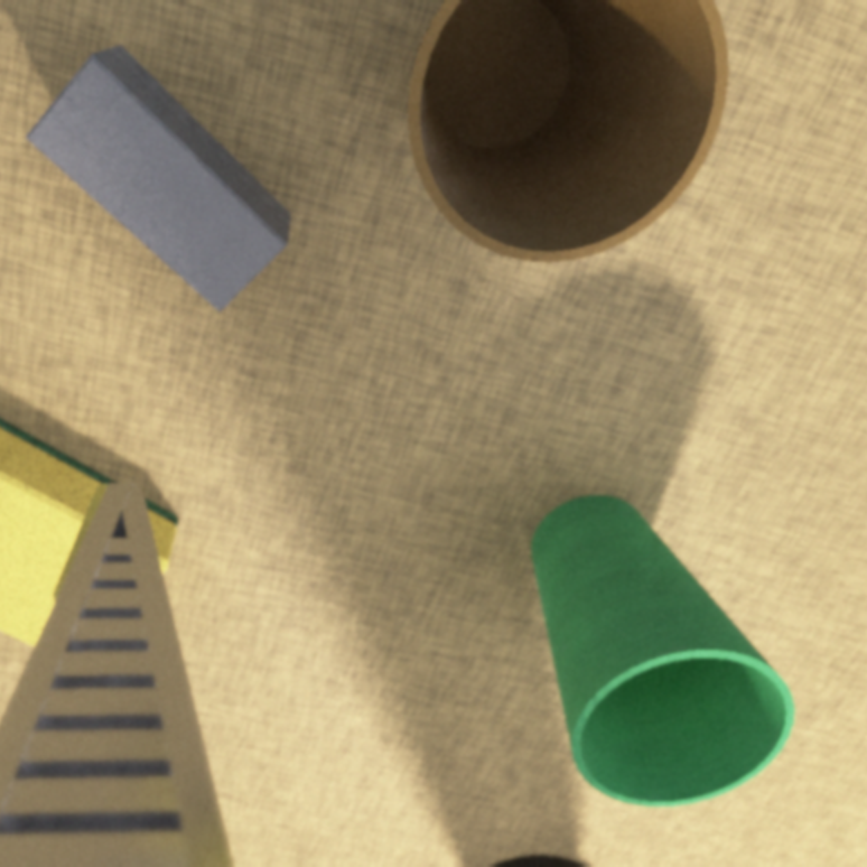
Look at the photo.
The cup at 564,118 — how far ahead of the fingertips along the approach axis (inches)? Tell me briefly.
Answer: 8.0 inches or so.
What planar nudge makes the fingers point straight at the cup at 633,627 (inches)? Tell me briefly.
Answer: 5.9 inches right and 5.2 inches down should do it.
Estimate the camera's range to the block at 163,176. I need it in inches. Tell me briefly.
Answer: About 10.4 inches from the camera.
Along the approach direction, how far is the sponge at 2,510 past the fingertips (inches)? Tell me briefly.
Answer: 7.2 inches in the pointing direction.
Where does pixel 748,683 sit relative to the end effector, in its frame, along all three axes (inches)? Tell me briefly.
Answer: Move the gripper 7.9 inches right, 6.4 inches down and 5.0 inches forward.
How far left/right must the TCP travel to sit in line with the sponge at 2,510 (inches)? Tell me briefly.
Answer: Maybe 3.3 inches left.
